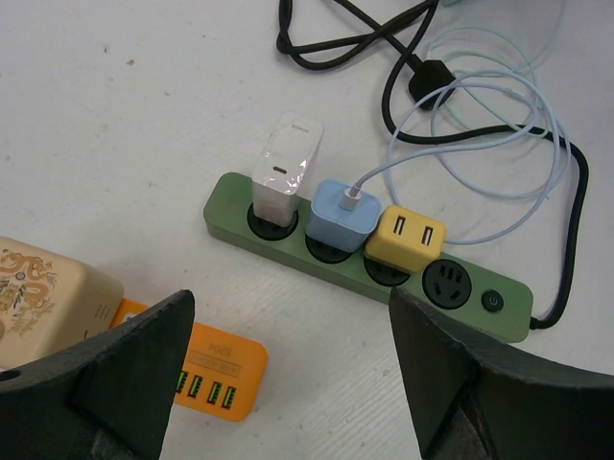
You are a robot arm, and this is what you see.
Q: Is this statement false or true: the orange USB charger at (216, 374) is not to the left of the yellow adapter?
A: False
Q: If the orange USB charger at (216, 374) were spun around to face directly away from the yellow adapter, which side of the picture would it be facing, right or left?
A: Left
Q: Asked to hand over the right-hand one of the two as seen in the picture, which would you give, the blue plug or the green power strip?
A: The blue plug
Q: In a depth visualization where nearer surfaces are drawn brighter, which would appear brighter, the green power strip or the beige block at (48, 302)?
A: The beige block
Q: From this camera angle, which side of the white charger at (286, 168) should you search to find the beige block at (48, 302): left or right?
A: Left
